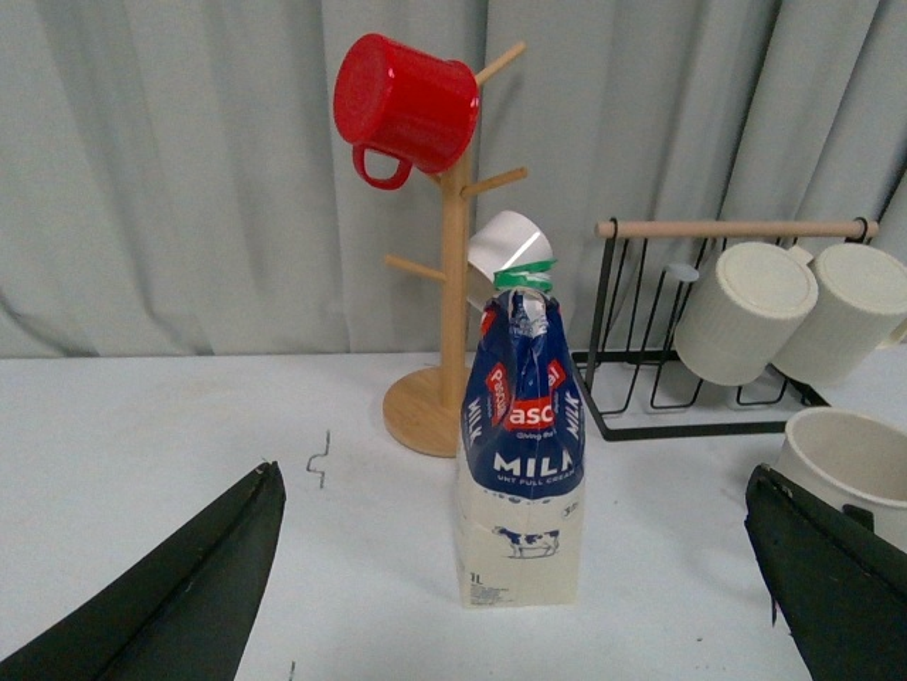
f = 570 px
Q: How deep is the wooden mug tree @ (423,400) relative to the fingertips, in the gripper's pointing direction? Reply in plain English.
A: Only counting the approach direction, the wooden mug tree @ (423,400) is forward of the fingertip plane by 13.9 in.
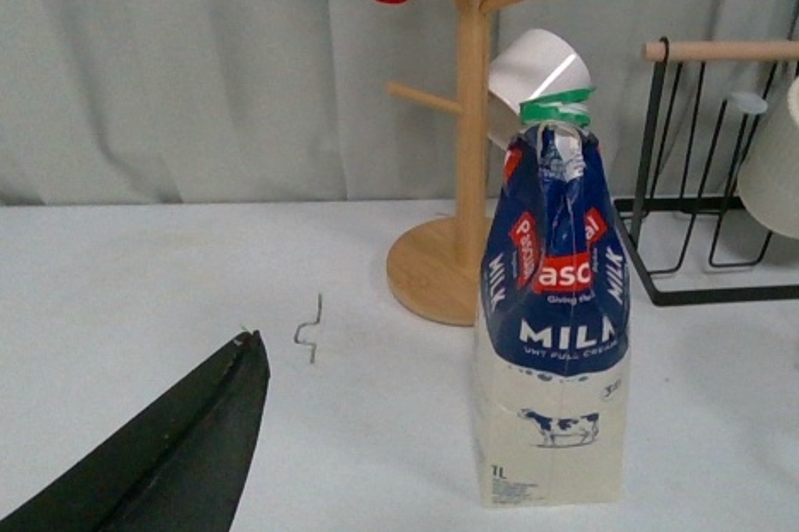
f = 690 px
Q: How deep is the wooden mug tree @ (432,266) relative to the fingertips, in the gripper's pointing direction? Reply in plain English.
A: Only counting the approach direction, the wooden mug tree @ (432,266) is forward of the fingertip plane by 13.5 in.
